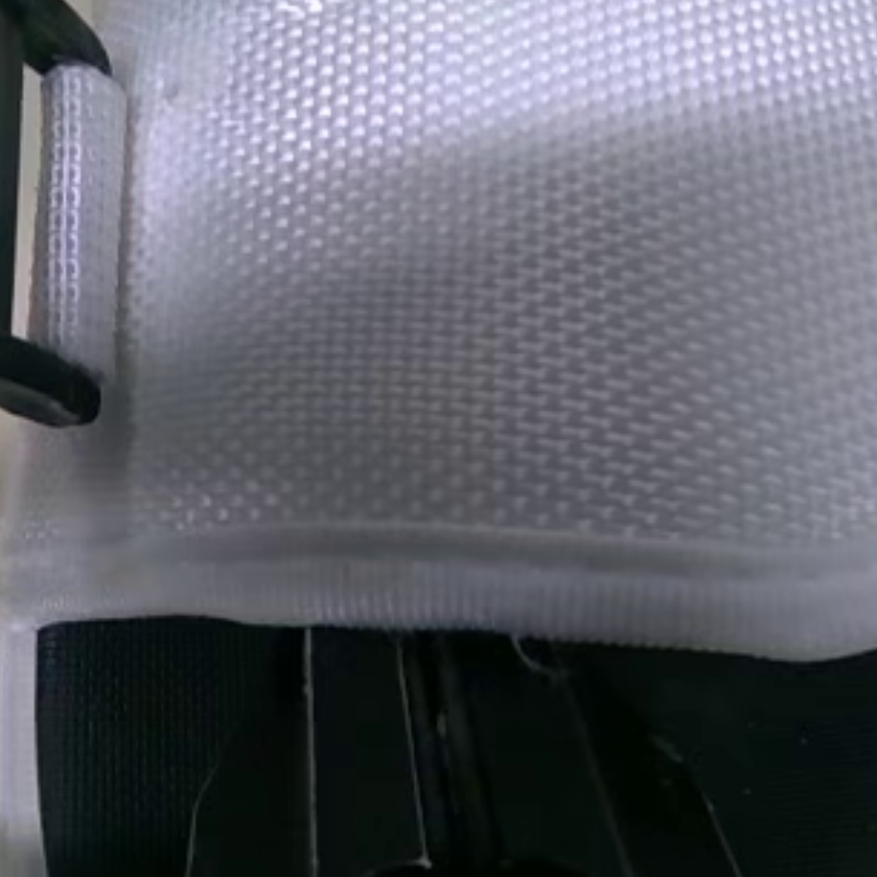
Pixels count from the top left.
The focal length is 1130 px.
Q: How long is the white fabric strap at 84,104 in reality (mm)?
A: 21 millimetres.
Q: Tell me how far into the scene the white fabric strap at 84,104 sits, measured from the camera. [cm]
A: 7.8 centimetres.
